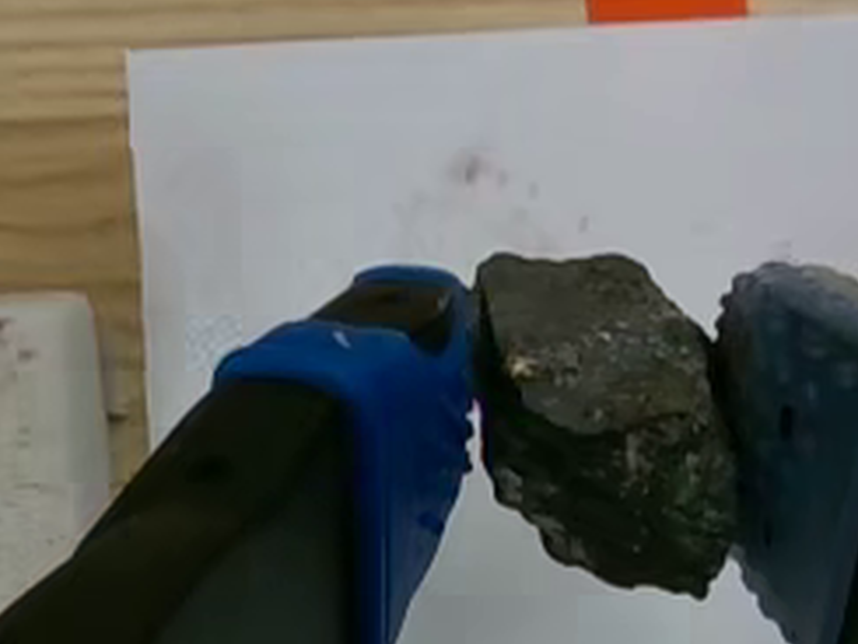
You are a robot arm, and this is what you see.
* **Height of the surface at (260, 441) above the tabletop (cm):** 6.5
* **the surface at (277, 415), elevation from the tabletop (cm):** 6.1
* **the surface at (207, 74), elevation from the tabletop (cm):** 0.0
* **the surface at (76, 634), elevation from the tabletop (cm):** 9.0
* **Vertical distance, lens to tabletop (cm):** 17.4
